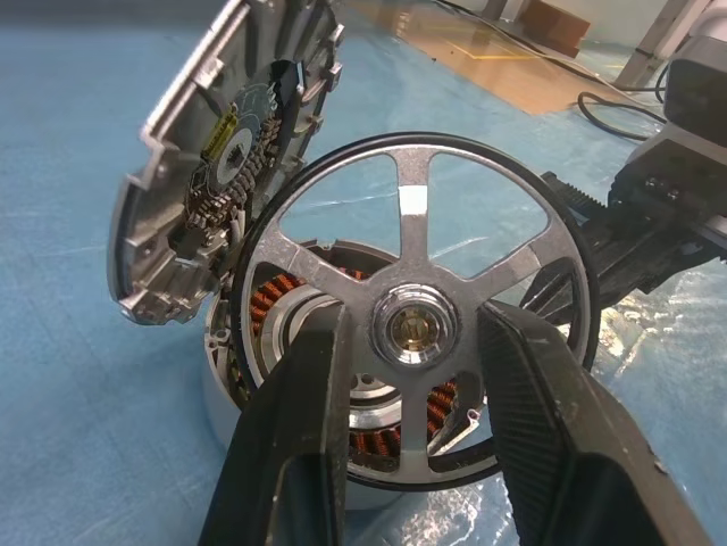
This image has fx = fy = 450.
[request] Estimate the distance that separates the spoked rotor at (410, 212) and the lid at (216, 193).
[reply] About 4.9 centimetres
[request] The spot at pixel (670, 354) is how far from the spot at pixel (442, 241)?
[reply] About 14.5 centimetres
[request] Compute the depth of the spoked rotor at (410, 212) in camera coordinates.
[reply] About 9.6 centimetres
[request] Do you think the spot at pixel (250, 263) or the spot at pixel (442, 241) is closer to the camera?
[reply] The spot at pixel (250, 263)
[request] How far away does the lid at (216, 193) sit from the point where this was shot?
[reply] About 11.1 centimetres
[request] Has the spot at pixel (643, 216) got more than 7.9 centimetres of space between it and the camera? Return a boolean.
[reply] True
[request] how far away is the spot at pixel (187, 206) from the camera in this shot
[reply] About 10.1 centimetres
